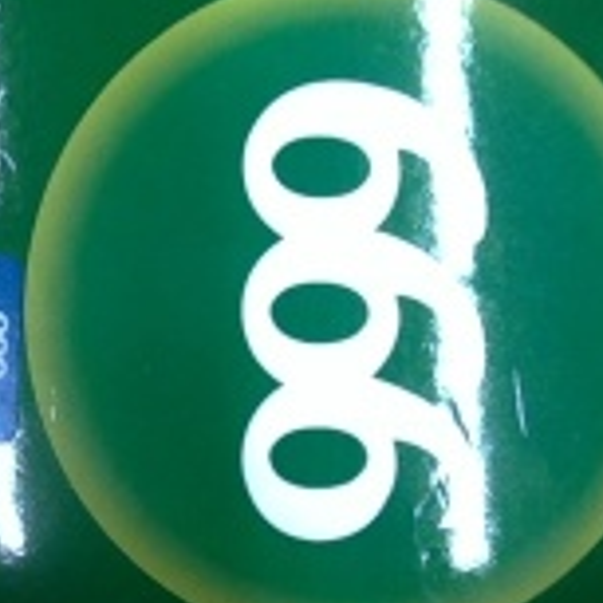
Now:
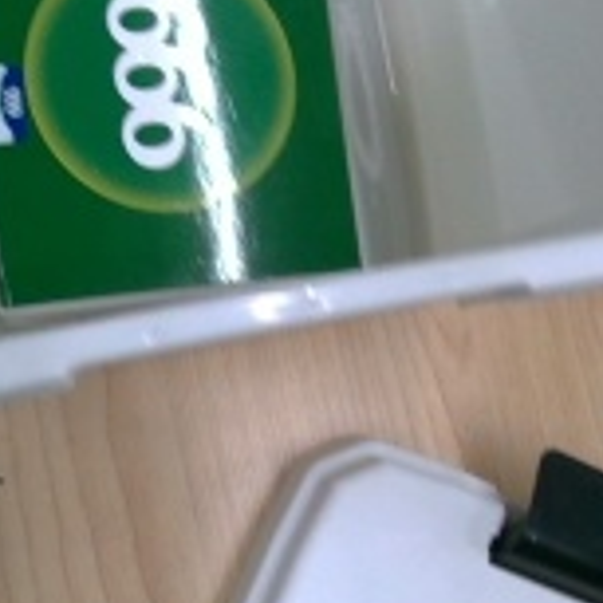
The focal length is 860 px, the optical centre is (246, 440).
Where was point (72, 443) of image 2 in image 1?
hidden
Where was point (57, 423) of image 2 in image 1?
hidden
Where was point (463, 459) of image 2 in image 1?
out of view
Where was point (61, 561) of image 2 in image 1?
hidden
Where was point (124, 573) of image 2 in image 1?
hidden
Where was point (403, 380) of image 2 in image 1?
out of view
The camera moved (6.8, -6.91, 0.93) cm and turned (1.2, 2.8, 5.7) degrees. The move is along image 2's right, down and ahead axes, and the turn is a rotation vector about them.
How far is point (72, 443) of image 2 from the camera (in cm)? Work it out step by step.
In image 1: hidden, so can't triangulate
Estimated depth ≈ 24.8 cm
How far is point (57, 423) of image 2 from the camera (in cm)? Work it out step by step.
In image 1: hidden, so can't triangulate
Estimated depth ≈ 24.7 cm
